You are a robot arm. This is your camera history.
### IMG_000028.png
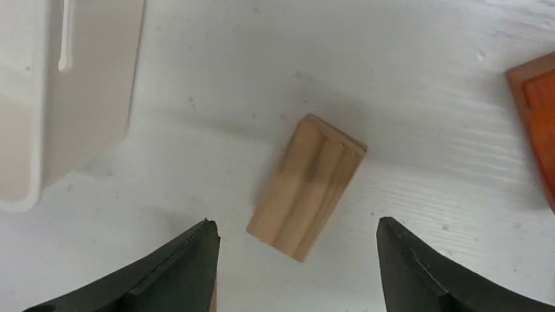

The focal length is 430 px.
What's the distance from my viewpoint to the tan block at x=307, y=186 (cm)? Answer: 17.8 centimeters
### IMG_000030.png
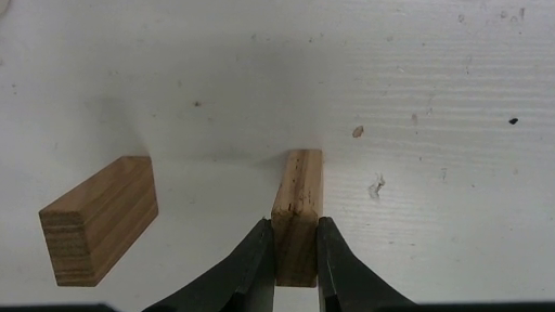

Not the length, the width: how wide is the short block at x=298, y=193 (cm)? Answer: 1.5 centimeters
